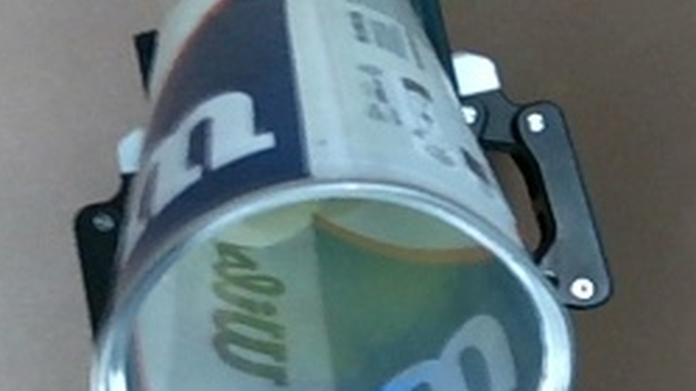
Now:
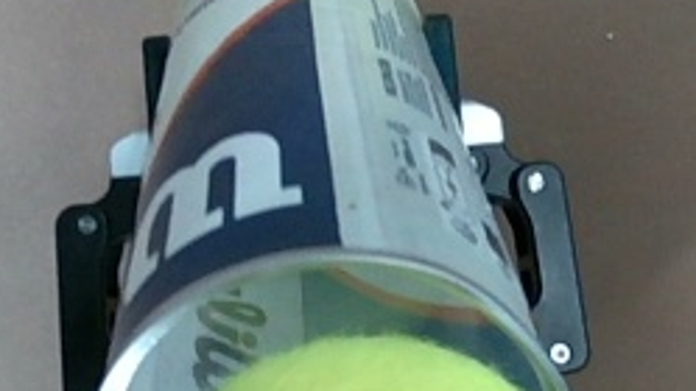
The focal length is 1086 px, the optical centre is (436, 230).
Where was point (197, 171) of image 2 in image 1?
[178, 137]
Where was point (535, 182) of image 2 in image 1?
[535, 123]
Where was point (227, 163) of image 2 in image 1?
[205, 123]
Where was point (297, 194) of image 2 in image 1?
[269, 139]
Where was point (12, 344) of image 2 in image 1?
[59, 359]
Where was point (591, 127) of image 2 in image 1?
[593, 69]
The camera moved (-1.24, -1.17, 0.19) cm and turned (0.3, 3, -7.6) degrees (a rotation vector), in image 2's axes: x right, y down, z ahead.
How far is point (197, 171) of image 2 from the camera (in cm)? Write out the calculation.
In image 1: (178, 137)
Lens distortion: small
With the camera's turn undone = (178, 137) rotated by (-0.3, -3, 7.6) degrees = (132, 104)
Parallax in y = 104 - 171 = -67 px
Pixels from centre = 104 - 230 = -126 px
Depth = (focal length * move down - pixels from centre * move ahead) / parallax = (1086 * (-1.17) - (-126) * 0.19) / (-67) = (-1270.62 - (-23.94)) / (-67) = -1246.68 / (-67) = 18.6 cm
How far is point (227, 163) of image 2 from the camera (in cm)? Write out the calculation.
In image 1: (205, 123)
Lens distortion: small
With the camera's turn undone = (205, 123) rotated by (-0.3, -3, 7.6) degrees = (161, 94)
Parallax in y = 94 - 163 = -69 px
Pixels from centre = 94 - 230 = -136 px
Depth = (focal length * move down - pixels from centre * move ahead) / parallax = (1086 * (-1.17) - (-136) * 0.19) / (-69) = (-1270.62 - (-25.84)) / (-69) = -1244.78 / (-69) = 18.0 cm
